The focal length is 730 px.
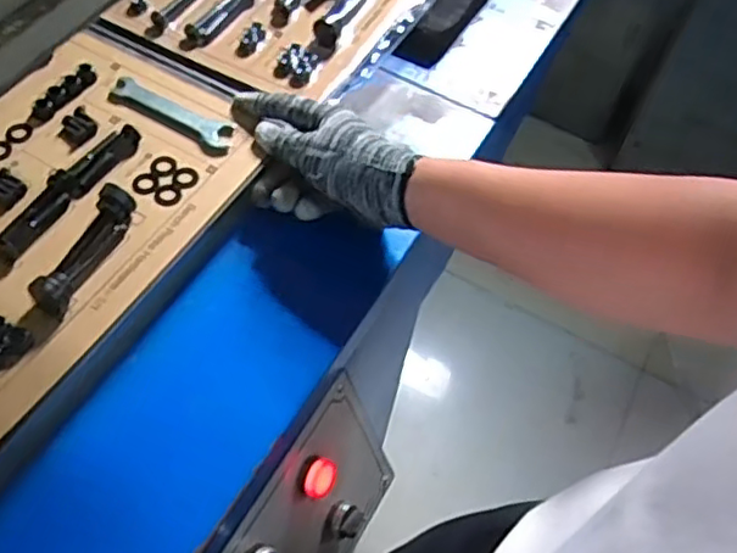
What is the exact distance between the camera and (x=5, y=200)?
1.758ft

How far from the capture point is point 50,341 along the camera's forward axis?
473mm

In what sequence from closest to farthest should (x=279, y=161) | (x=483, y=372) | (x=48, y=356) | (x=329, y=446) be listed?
(x=48, y=356)
(x=279, y=161)
(x=329, y=446)
(x=483, y=372)

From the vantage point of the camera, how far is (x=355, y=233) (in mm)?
584

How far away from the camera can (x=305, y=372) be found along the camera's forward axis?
51.6 centimetres

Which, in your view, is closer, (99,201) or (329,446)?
(99,201)

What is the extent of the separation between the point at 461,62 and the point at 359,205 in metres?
0.267

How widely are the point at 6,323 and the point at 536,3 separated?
0.642 meters

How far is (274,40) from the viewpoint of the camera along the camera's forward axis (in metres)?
0.699

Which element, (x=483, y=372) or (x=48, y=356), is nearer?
(x=48, y=356)

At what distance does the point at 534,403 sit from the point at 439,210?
125.7cm

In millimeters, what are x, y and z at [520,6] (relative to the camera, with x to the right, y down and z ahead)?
(168, -298, 809)

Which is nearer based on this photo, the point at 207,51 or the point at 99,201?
the point at 99,201

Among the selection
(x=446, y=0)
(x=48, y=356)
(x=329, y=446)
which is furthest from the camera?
(x=446, y=0)

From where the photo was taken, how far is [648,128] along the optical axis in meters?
1.927

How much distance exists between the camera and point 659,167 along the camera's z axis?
1.993 metres

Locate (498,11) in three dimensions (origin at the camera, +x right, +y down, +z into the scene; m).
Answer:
(0.141, -0.286, 0.791)

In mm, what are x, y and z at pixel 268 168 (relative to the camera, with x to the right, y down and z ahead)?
(-79, -85, 579)

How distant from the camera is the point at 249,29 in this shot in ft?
2.268

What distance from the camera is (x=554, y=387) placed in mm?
1650

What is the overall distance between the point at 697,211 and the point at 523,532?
8.18 inches

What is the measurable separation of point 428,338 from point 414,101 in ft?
3.340

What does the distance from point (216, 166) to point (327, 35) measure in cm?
19.3
